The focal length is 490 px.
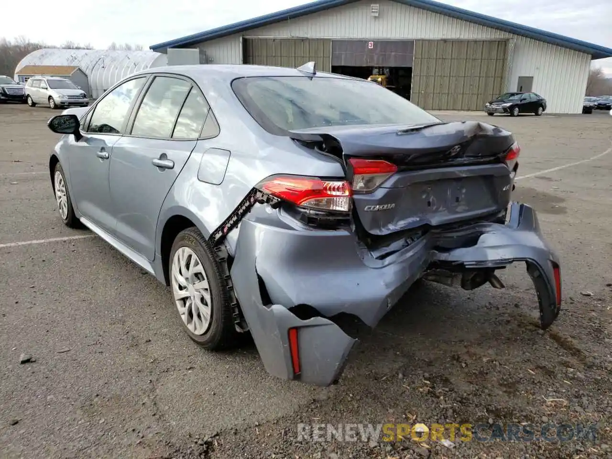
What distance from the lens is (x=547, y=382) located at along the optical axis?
2.70 metres

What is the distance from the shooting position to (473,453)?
2176 millimetres

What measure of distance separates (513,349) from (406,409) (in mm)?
986

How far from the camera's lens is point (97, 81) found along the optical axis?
133ft

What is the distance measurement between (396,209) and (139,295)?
2195 mm

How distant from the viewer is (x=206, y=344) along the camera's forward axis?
114 inches

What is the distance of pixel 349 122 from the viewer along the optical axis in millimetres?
3062

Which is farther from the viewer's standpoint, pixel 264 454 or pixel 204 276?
pixel 204 276

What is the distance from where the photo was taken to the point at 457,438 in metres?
2.27

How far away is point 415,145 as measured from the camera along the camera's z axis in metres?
2.44

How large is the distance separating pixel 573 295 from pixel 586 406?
1577mm

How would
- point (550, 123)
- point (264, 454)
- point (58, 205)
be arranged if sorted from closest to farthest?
point (264, 454)
point (58, 205)
point (550, 123)

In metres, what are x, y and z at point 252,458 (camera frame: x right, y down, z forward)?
(-0.23, 0.99, 2.13)

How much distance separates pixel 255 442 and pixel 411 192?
1.43 m

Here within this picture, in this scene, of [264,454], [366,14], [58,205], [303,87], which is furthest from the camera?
[366,14]

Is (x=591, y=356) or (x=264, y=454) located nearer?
(x=264, y=454)

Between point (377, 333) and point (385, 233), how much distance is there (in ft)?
3.18

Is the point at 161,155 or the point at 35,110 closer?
the point at 161,155

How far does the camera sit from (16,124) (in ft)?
64.7

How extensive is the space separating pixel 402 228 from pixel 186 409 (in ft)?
4.67

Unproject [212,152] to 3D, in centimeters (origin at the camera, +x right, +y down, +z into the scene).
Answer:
(-53, -44, 280)

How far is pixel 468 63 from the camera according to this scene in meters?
33.7

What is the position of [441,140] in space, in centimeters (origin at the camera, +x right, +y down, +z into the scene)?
(69, -46, 252)
